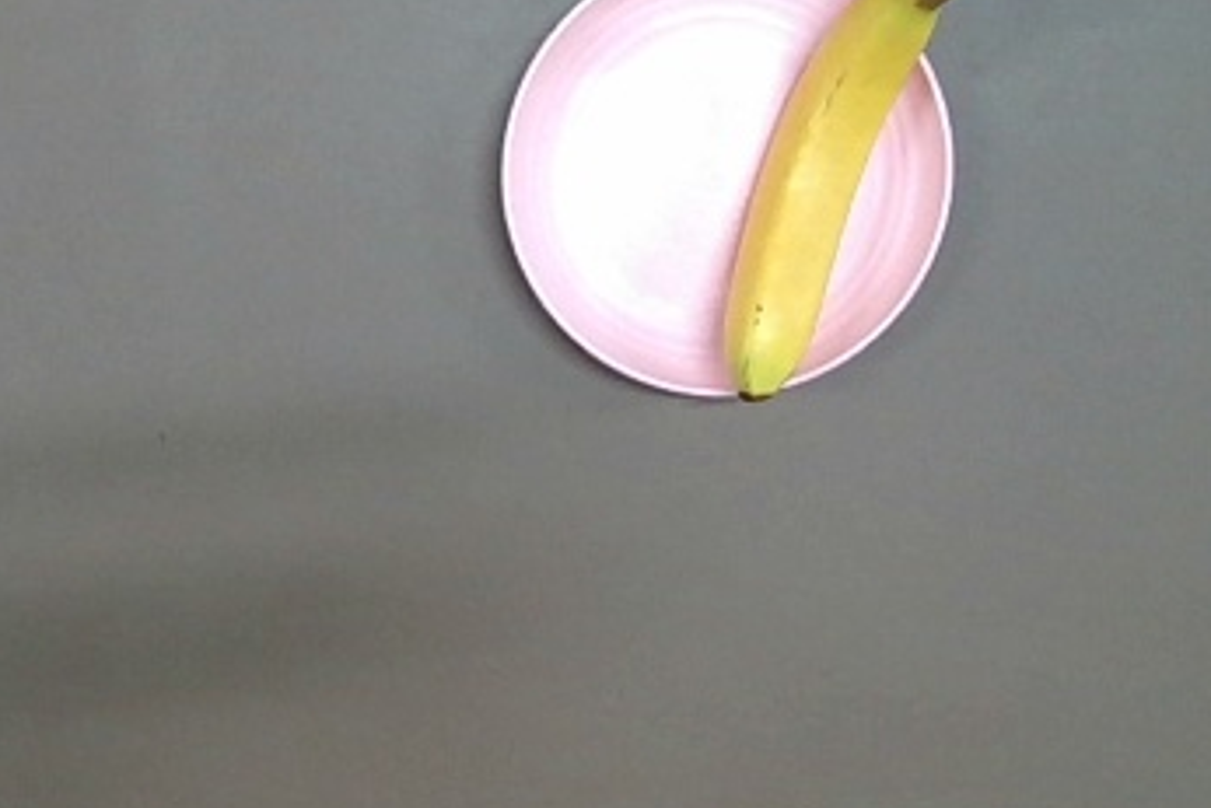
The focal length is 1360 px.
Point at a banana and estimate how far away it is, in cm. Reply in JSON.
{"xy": [855, 75], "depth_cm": 55.9}
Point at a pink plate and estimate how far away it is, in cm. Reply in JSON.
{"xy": [645, 110], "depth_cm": 60.8}
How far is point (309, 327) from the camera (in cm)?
63.2
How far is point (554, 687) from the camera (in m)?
0.648
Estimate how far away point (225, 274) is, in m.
0.630
